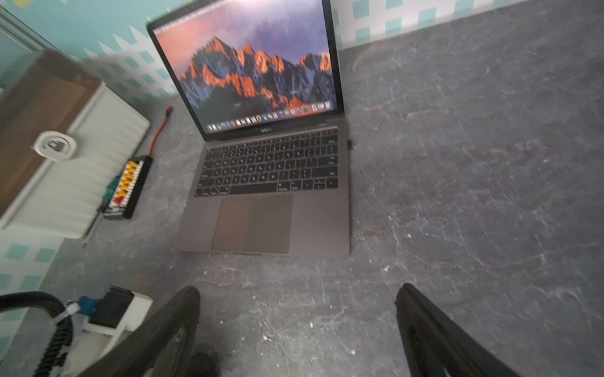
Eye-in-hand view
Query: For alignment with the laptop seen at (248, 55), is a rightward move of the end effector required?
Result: No
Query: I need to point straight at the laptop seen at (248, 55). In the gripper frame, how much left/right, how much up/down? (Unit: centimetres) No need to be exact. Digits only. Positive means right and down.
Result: [-8, -11]
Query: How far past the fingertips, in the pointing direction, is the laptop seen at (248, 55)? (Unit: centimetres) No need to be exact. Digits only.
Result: 33
